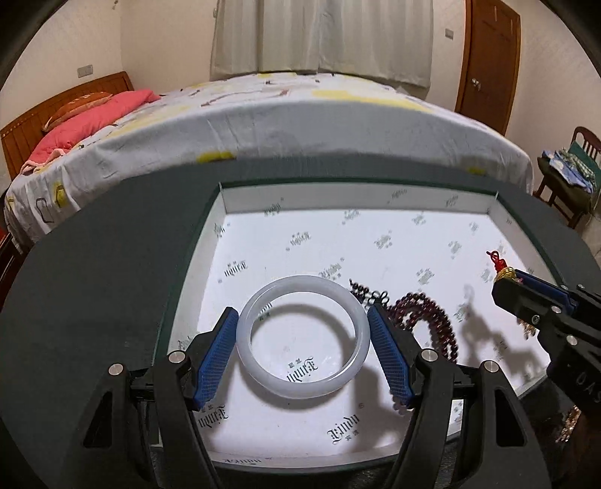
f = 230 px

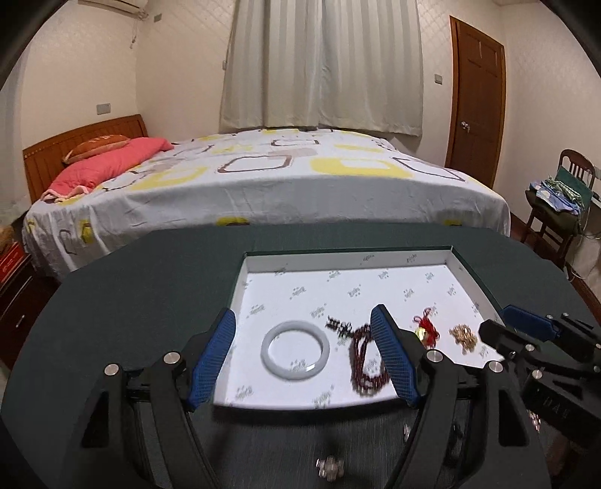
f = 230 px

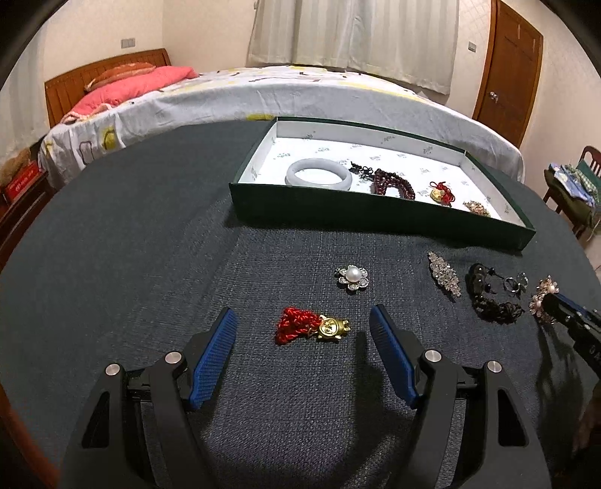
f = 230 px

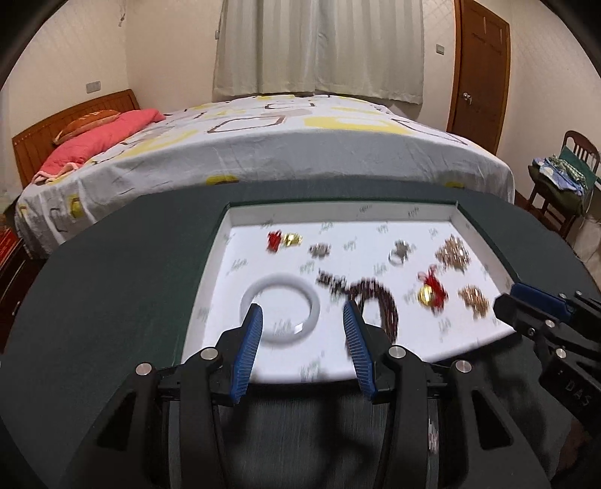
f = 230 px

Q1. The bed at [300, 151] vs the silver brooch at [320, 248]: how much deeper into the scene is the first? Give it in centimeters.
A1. 19.3 centimeters.

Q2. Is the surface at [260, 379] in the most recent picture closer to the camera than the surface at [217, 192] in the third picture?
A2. Yep.

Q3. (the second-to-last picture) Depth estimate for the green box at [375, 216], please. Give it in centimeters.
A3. 17.4 centimeters.

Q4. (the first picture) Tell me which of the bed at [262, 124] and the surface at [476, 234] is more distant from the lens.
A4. The bed at [262, 124].

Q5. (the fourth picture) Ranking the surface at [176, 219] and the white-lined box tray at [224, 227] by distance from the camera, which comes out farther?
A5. The surface at [176, 219].

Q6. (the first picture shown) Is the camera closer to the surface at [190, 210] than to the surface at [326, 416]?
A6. Nope.

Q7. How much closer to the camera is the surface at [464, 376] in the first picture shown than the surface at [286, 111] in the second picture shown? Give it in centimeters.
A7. 148.2 centimeters.

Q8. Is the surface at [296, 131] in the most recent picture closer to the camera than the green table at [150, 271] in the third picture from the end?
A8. Nope.

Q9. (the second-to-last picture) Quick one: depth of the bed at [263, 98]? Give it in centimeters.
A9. 47.2 centimeters.

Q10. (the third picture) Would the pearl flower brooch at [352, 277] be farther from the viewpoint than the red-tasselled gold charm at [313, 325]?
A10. Yep.

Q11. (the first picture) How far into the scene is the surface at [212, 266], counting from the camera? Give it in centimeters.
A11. 17.3 centimeters.

